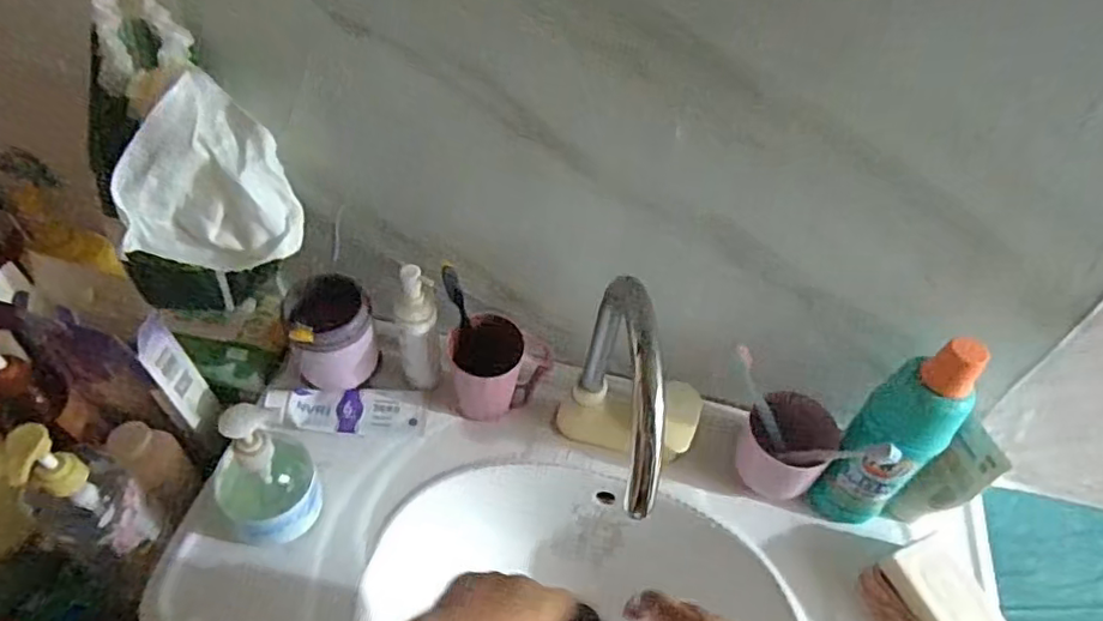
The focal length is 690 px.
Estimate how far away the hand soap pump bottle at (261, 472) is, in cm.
60.7
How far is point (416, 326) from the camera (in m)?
0.696
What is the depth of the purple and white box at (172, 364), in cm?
69.3
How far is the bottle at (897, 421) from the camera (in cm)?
63.2
